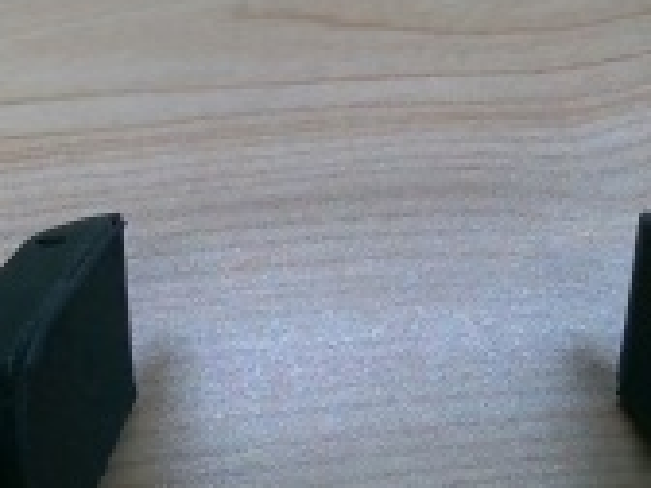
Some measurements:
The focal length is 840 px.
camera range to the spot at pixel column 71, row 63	5.2 in.
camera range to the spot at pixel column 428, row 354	4.4 in.
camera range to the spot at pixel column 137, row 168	4.9 in.
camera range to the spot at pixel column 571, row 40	5.4 in.
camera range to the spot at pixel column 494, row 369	4.3 in.
